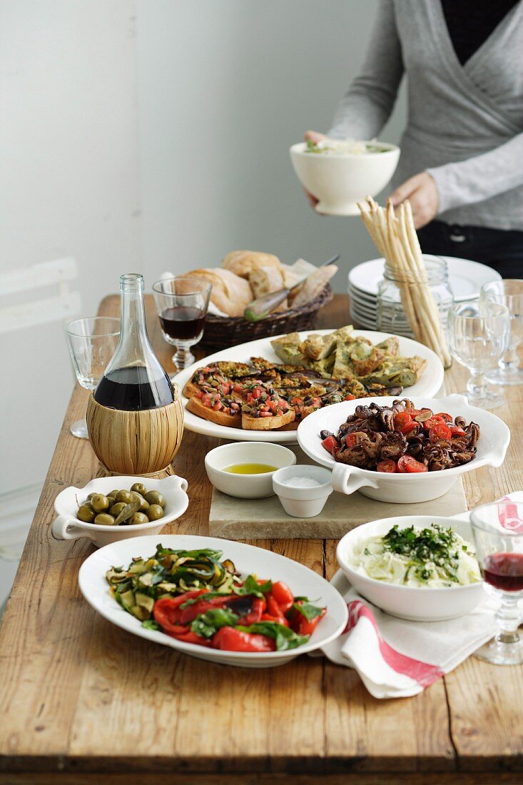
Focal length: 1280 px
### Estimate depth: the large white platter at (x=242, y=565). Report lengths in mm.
1503 mm

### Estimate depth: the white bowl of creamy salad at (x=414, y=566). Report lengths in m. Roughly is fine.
1.45 m

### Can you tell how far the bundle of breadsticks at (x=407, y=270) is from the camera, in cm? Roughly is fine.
218 cm

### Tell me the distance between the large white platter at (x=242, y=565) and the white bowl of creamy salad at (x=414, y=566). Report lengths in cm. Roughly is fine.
20 cm

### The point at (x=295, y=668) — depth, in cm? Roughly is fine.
141 cm

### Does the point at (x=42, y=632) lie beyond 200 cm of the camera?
no

